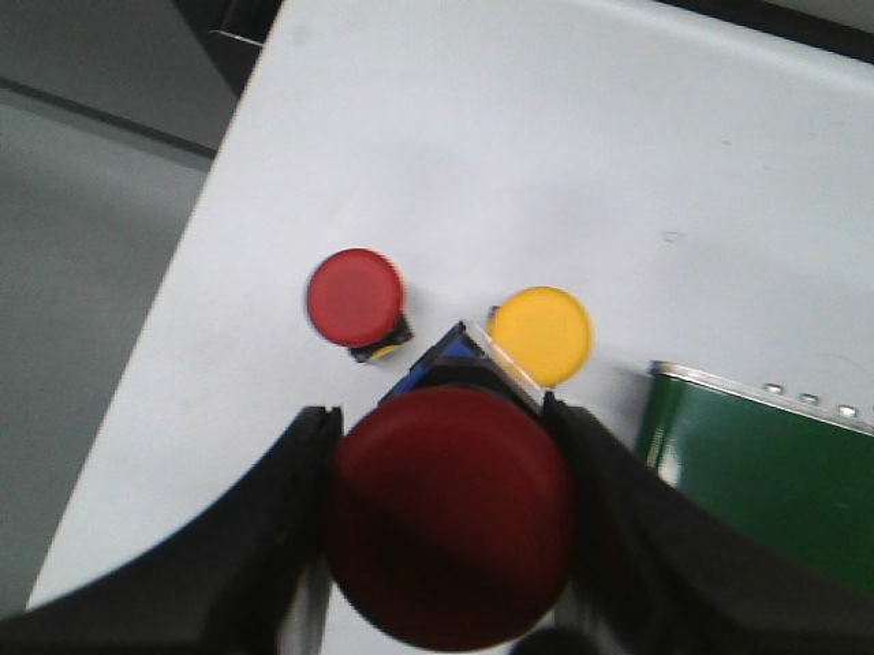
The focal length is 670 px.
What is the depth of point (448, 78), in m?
0.35
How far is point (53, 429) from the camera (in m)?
1.13
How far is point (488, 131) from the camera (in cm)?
34.5
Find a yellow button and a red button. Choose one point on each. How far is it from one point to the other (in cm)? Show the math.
Yellow button: pixel (541, 326), depth ≈ 25.3 cm
Red button: pixel (357, 287), depth ≈ 25.8 cm
Gap in the image plane ≈ 7.2 cm
Depth gap = 25.8 - 25.3 = 0.5 cm
Distance = sqrt(gap in the image plane^2 + depth gap^2) = sqrt(7.2^2 + 0.5^2) = 7.2 cm
